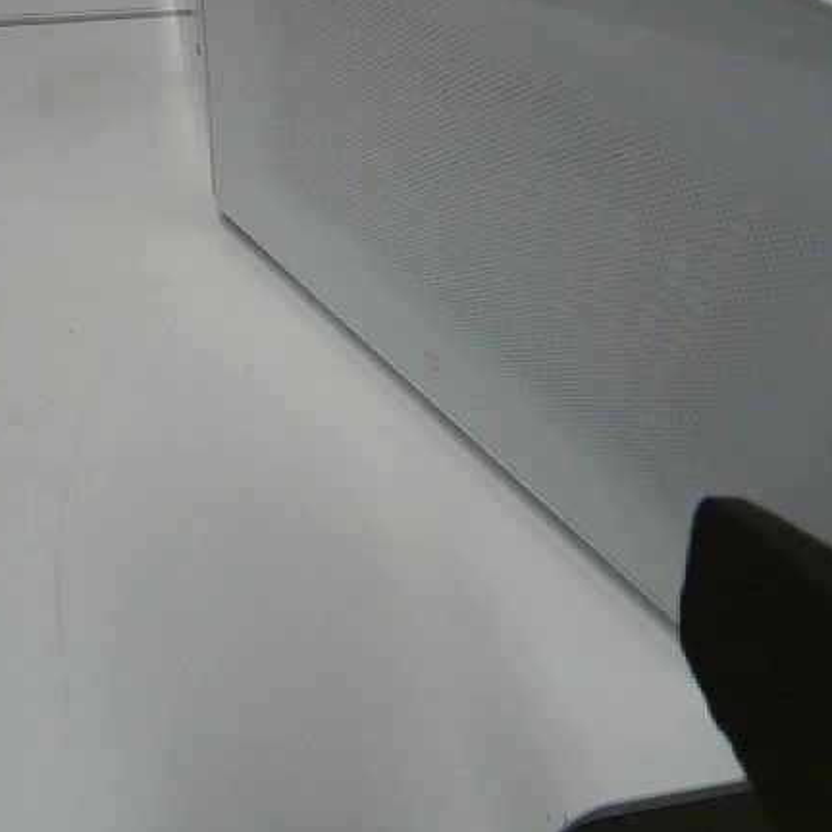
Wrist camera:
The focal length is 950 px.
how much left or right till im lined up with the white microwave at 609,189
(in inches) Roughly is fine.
Right 4 in

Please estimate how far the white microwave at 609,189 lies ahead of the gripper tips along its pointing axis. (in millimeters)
183 mm

